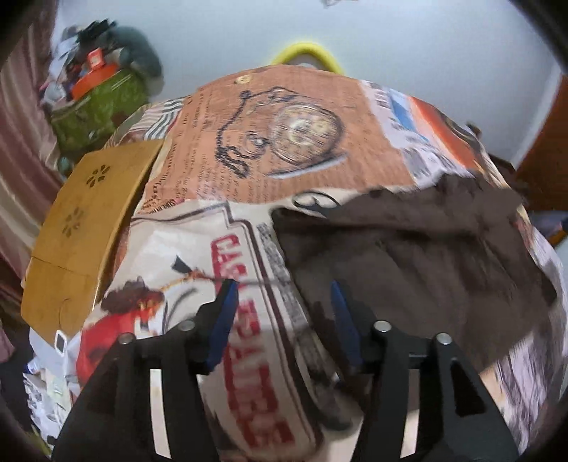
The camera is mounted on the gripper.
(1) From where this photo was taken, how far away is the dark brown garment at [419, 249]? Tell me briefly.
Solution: The depth is 6.9 inches.
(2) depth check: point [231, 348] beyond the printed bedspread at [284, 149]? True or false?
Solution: false
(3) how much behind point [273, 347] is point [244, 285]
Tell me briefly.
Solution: My estimate is 2.6 inches.
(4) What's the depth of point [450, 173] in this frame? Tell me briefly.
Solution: I'd say 9.8 inches.
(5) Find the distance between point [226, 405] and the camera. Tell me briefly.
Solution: 4.7 inches from the camera.
